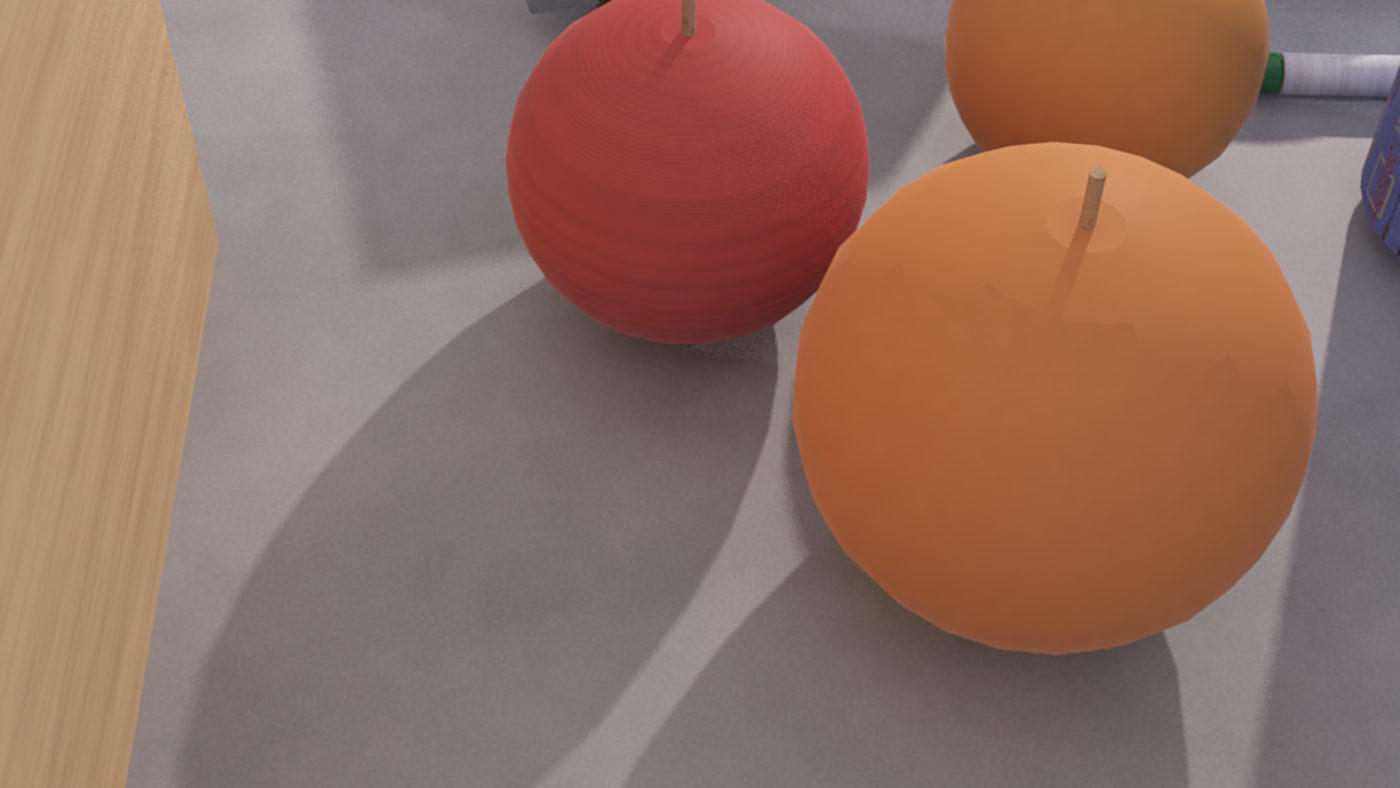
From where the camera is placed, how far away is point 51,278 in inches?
10.70

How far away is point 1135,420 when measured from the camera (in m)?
0.269

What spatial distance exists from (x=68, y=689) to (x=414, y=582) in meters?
0.070

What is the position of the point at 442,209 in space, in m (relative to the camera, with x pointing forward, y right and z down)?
(0.393, -0.053, -0.038)

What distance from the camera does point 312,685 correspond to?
316mm

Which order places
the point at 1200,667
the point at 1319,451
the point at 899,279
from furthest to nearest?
1. the point at 1319,451
2. the point at 1200,667
3. the point at 899,279

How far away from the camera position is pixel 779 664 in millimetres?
319

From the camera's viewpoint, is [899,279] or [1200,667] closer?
[899,279]

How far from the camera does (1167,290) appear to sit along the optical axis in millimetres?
274

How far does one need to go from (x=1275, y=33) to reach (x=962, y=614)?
0.205m

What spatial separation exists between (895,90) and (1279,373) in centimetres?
16.0

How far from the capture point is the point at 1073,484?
10.62 inches

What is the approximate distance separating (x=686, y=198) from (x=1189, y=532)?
0.102 m

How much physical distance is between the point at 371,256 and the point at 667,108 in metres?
0.087

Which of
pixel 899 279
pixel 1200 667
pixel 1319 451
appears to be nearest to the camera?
pixel 899 279

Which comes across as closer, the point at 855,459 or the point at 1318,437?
the point at 855,459

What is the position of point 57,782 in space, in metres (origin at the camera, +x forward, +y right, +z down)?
(0.267, -0.090, 0.054)

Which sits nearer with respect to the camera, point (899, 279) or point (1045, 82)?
point (899, 279)

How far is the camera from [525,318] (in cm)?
37.2

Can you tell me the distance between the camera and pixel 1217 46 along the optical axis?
356 mm

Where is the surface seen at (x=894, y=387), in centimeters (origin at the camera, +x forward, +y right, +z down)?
(27.9, 2.8, -0.1)

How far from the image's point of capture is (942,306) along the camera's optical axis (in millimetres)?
277

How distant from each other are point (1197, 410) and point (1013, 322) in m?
0.029
